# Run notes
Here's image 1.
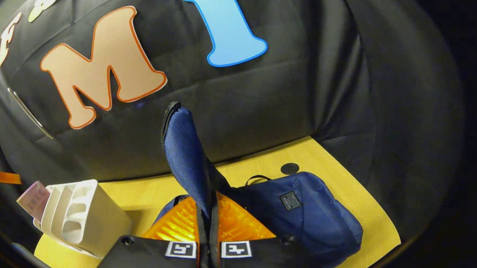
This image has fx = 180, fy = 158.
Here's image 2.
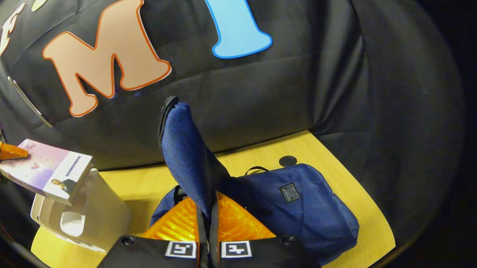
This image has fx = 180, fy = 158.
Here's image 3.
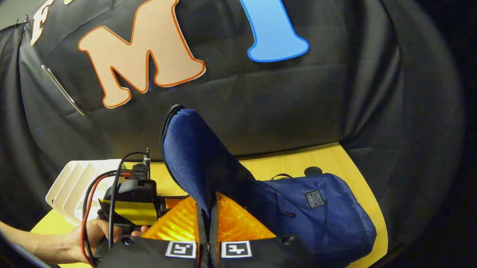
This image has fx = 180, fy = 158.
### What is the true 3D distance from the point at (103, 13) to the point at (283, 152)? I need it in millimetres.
approx. 800 millimetres

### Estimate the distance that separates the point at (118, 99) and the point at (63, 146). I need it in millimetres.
approx. 640 millimetres

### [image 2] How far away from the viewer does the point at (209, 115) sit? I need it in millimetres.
approx. 486 millimetres

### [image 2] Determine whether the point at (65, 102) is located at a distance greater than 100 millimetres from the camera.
yes

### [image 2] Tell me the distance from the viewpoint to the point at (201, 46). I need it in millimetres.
approx. 364 millimetres

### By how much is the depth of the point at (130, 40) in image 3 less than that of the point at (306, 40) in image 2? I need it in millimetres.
92 millimetres

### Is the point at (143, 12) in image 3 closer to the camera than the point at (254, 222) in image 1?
no

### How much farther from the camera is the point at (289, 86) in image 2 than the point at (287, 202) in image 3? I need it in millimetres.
148 millimetres

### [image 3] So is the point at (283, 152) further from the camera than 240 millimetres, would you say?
yes

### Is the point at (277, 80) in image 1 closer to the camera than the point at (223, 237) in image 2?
no

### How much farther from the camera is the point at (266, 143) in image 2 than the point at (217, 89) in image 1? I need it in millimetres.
185 millimetres

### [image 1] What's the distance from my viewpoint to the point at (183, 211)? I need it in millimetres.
approx. 104 millimetres

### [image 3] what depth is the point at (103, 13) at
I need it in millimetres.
approx. 254 millimetres

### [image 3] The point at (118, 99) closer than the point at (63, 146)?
yes

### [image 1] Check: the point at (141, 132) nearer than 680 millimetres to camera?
yes

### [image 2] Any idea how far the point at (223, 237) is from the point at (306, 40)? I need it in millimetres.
approx. 552 millimetres

